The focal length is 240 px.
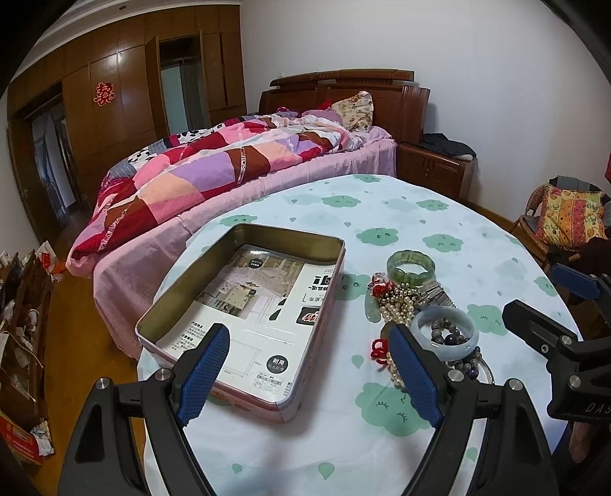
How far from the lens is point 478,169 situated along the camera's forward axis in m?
1.377

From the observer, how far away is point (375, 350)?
199 mm

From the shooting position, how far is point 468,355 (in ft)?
0.562

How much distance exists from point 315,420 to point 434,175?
5.426 ft

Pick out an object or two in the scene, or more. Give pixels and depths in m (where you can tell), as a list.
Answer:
- pink tin (244, 316): 0.238 m
- pearl strand (396, 305)

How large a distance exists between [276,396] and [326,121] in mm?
1621

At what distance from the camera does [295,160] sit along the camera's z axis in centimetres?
109.3

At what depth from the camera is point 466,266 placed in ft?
0.931

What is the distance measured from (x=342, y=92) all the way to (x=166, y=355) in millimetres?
2229

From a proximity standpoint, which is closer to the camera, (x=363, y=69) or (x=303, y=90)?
(x=363, y=69)

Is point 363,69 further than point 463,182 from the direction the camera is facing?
Yes

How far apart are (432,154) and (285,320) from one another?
1616mm

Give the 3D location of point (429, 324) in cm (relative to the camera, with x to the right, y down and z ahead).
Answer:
(12.9, 6.6, 22.2)

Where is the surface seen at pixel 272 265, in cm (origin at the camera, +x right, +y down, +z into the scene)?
(-4.7, 0.4, 30.4)

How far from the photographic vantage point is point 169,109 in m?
2.695

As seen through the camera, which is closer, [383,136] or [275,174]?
[275,174]

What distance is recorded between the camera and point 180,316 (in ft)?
0.751

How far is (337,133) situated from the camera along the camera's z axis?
1.270 m
